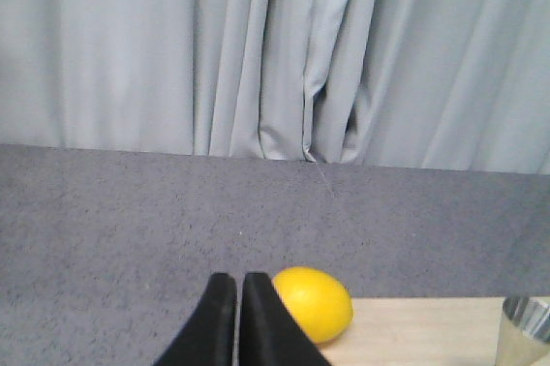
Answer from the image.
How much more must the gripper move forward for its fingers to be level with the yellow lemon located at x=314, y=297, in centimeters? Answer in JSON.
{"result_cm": 26.1}
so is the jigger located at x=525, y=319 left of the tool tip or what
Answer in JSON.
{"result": false}
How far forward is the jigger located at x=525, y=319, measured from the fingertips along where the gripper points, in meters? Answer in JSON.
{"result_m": 0.215}
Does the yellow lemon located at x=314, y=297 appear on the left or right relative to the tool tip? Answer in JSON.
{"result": "right"}
